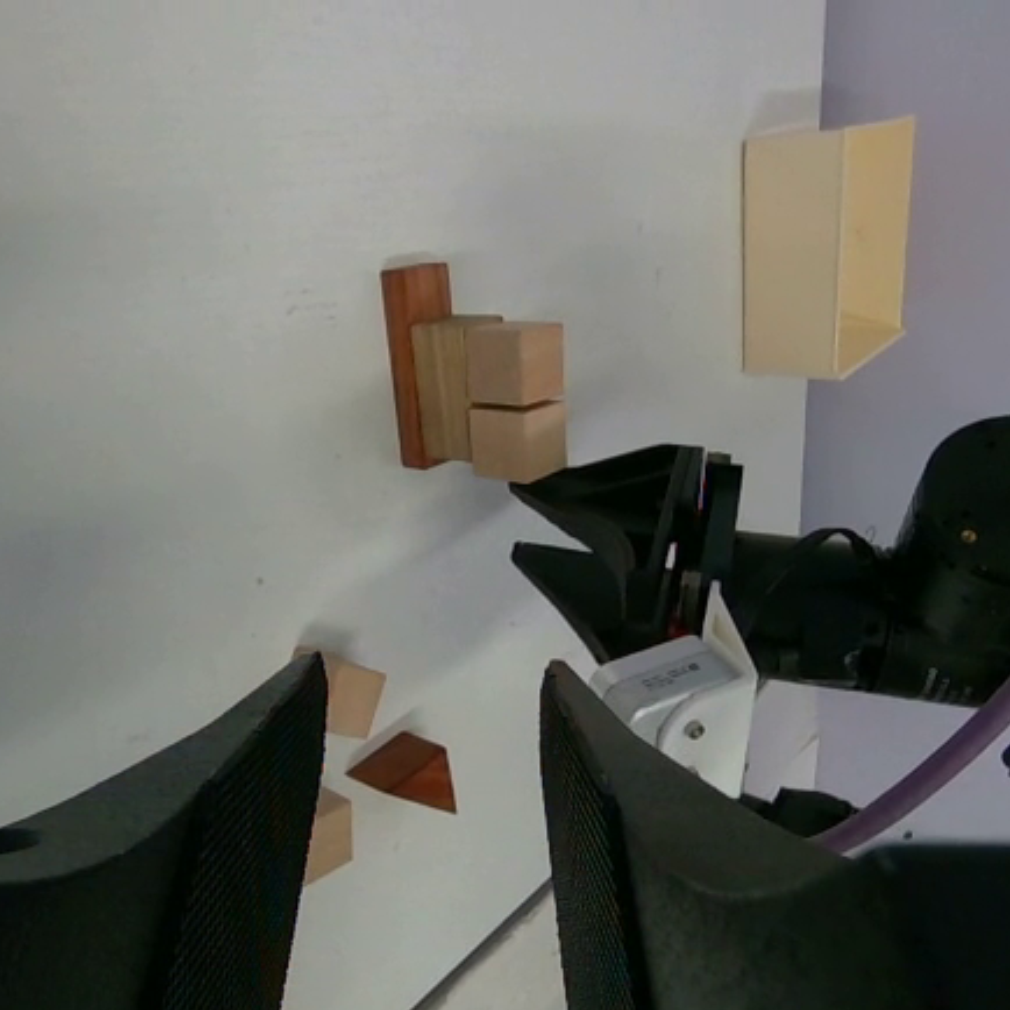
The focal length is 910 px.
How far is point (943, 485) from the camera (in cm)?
26.8
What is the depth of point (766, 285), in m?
0.660
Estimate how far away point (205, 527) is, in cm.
35.1
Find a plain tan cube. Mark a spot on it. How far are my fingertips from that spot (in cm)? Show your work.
Where the fingertips would meet: pixel (425, 672), depth ~ 14.9 cm
Plain tan cube: pixel (515, 359), depth ~ 36.5 cm
Ahead = object depth - fingertip depth = 36.5 - 14.9 = 21.6 cm
Right of the fingertips ~ 2.7 cm
Down from the fingertips ~ -10.0 cm
Distance = sqrt(ahead**2 + right**2 + down**2) = sqrt(21.6**2 + 2.7**2 + (-10.0)**2) = 24.0 cm
